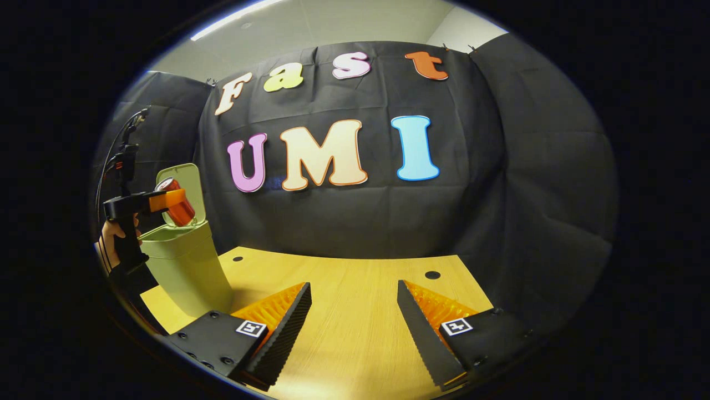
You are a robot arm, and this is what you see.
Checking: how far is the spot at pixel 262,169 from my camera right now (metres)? 0.734 m
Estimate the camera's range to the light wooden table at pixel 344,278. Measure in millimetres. 593 mm
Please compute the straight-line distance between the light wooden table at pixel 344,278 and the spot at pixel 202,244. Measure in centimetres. 45.7 cm
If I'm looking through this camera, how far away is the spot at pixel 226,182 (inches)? 30.9 in
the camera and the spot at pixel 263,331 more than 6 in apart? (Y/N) N
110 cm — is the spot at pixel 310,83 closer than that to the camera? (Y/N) Y
